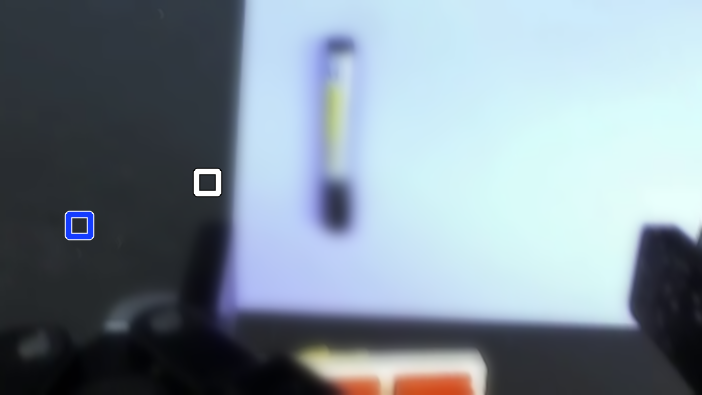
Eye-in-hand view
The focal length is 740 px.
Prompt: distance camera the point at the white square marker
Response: 48.9 cm.

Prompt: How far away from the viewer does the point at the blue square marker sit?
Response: 49.0 cm.

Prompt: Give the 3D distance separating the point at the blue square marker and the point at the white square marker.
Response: 9.2 cm.

